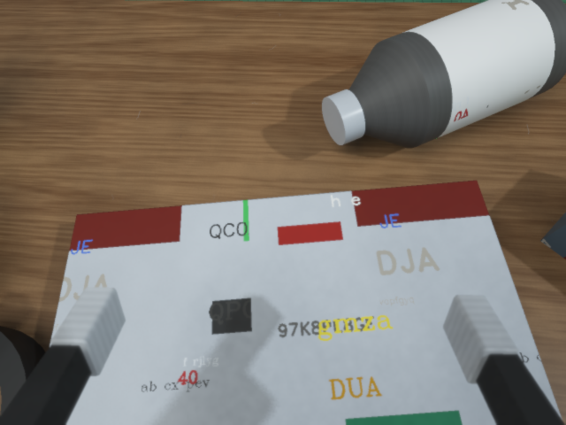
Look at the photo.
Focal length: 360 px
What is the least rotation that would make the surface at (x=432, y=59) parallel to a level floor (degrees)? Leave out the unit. 17
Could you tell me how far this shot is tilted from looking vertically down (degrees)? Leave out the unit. 26
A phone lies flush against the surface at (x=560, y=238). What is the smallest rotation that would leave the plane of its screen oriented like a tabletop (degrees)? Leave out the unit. 90
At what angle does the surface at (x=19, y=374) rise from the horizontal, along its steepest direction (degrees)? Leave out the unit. 0
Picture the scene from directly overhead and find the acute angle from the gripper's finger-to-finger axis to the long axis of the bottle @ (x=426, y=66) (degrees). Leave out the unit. 25
